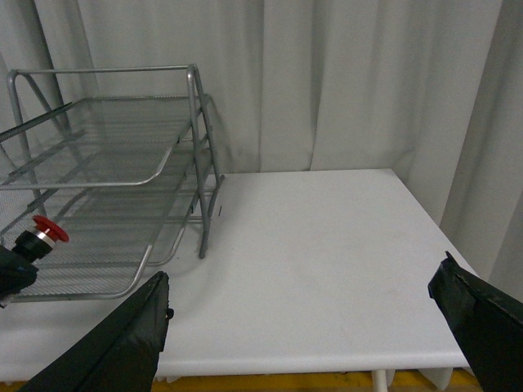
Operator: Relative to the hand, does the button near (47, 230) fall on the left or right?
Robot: Left
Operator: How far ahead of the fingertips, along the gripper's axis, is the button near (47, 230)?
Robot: 166 mm
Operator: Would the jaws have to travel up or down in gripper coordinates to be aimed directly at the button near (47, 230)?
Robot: Down
